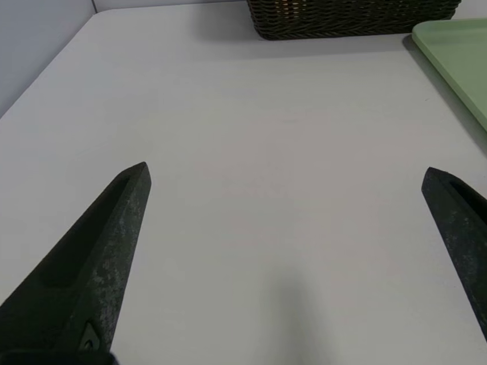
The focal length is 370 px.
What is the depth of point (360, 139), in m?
0.293
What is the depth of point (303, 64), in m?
0.397
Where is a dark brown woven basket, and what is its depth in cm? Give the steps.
Location: (301, 8)
Edges: (250, 9), (454, 9)
Size in the image = 454 - 250 = 204 px
Physical size ≈ 23.6 cm
Depth = focal length · physical size / size in the image = 370 · 23.6 / 204 = 42.8 cm
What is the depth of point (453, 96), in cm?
33.3
